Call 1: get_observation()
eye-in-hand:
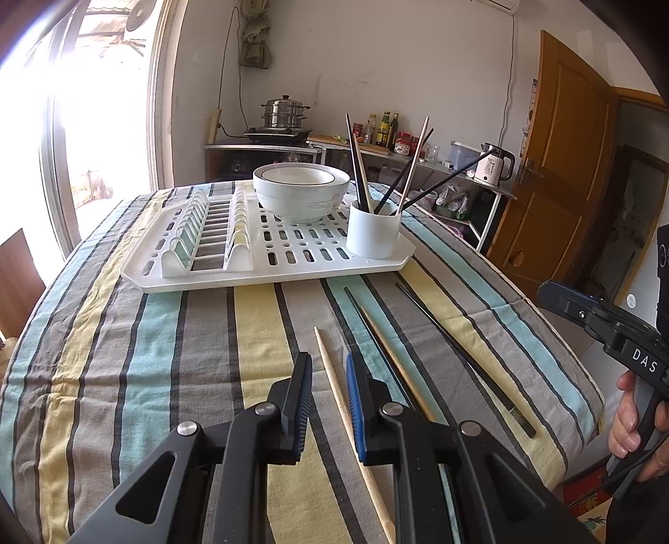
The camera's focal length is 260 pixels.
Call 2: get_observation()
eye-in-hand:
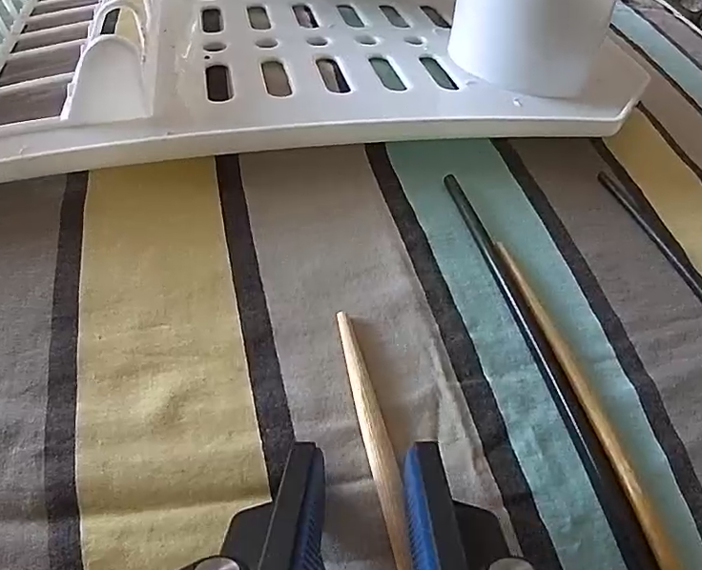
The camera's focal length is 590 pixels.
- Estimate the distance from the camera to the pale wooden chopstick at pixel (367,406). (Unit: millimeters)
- 138 mm
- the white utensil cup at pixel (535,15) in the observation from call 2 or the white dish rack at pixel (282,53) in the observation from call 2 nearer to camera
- the white utensil cup
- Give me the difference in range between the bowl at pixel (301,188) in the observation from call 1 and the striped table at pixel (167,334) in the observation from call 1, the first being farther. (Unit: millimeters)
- 125 mm
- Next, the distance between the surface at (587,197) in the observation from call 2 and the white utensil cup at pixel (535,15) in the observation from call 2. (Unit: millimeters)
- 74 mm
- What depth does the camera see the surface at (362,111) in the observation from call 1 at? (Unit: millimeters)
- 1395 mm
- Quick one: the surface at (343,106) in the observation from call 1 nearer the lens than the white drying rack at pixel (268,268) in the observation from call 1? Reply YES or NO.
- NO
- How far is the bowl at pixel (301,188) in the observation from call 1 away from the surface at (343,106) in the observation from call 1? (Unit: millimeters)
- 1548 mm
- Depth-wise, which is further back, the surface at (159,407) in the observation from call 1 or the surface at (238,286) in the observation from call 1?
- the surface at (238,286) in the observation from call 1
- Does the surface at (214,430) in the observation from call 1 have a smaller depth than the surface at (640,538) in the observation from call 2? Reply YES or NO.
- YES
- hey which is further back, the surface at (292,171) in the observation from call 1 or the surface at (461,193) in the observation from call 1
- the surface at (461,193) in the observation from call 1
